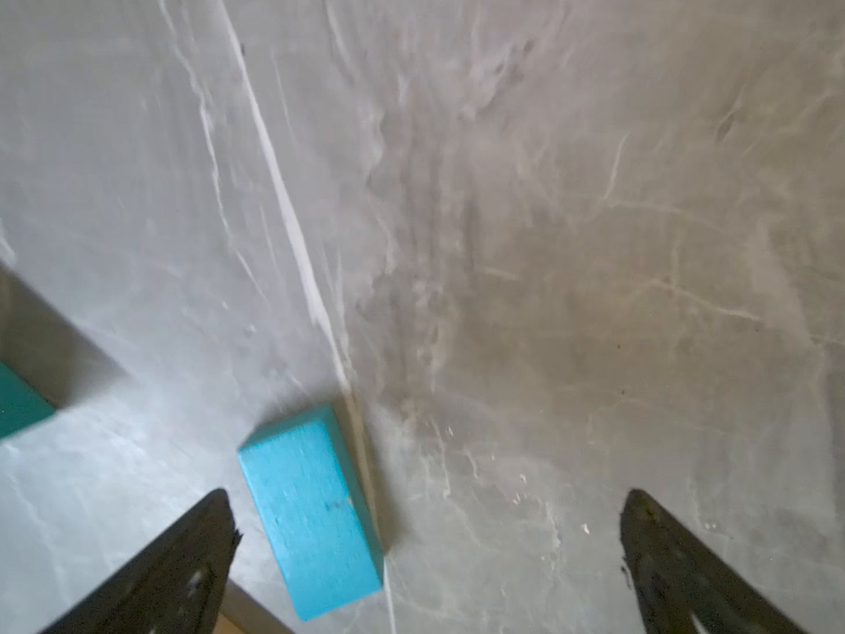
[request] gripper axis vs the teal block @ (313, 512): inside 0.8 inches?
[reply] No.
[request] After a 2 inches push forward along its pointing axis, is the end effector still shy of the teal block @ (313, 512)?
[reply] No.
